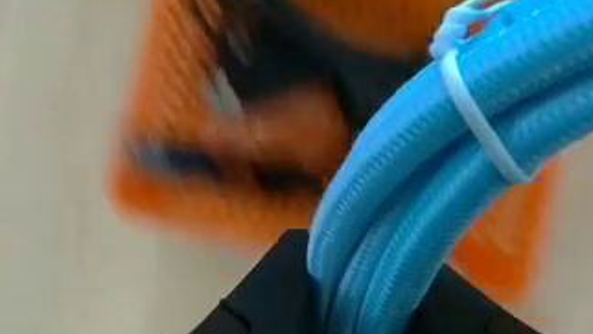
[INFO] the blue coil at pixel (354, 299) or the spot at (531, 305) in front: the blue coil at pixel (354, 299)
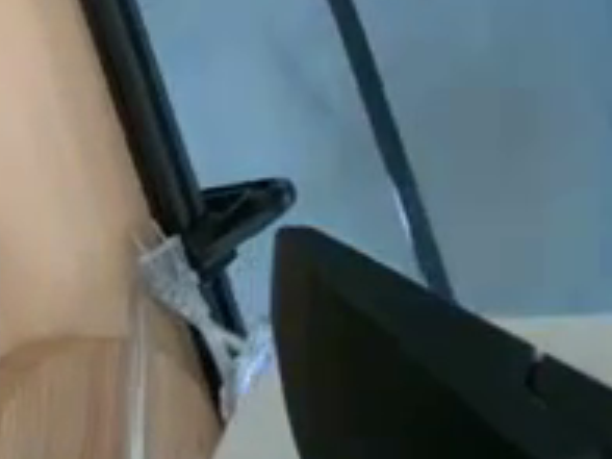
[INFO] the spot at (494, 151) or the spot at (42, 182) in front: the spot at (42, 182)
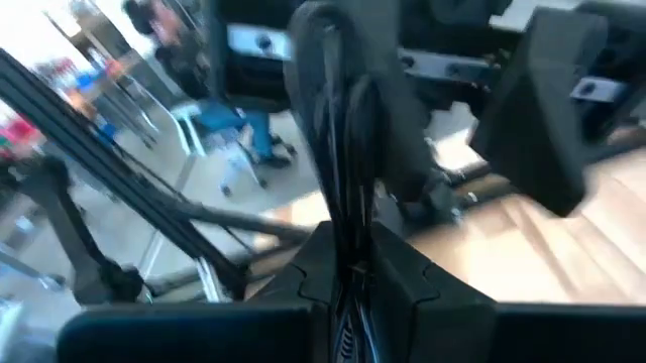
[INFO] the spot at (232, 31) or the spot at (636, 287) in front: the spot at (232, 31)
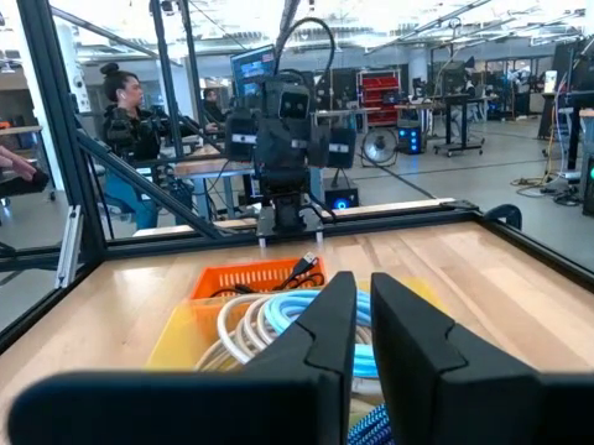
[INFO] the person at pixel (133, 115) or the spot at (38, 56) in front: the spot at (38, 56)
